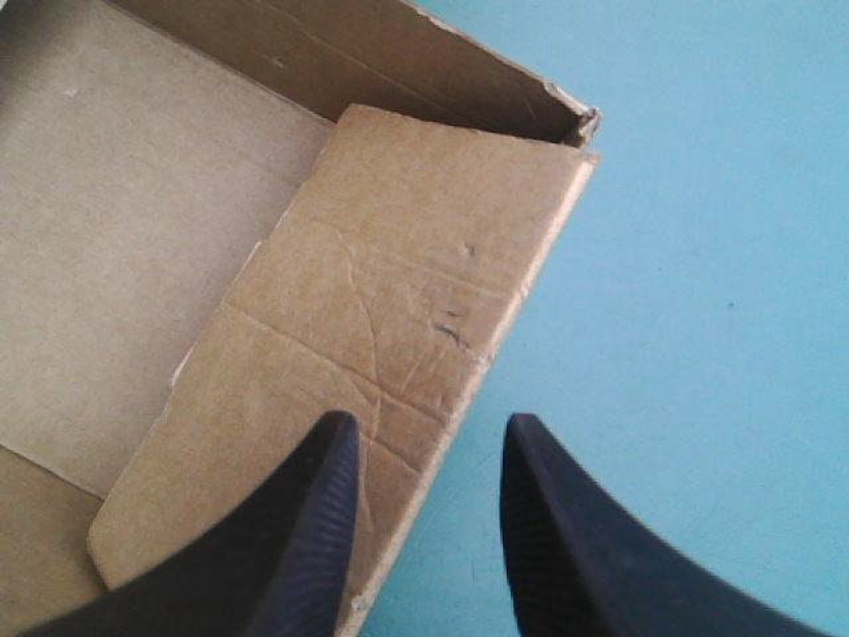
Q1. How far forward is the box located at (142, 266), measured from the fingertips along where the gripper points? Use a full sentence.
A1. Looking down the gripper's axis, the fingertips are behind the box located at (142, 266) by 14.8 cm.

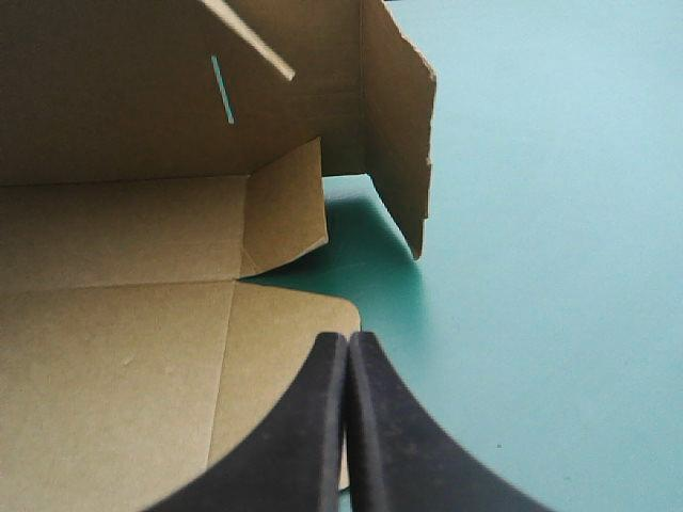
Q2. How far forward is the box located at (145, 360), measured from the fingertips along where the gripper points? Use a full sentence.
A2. Looking down the gripper's axis, the fingertips are behind the box located at (145, 360) by 19.8 cm.

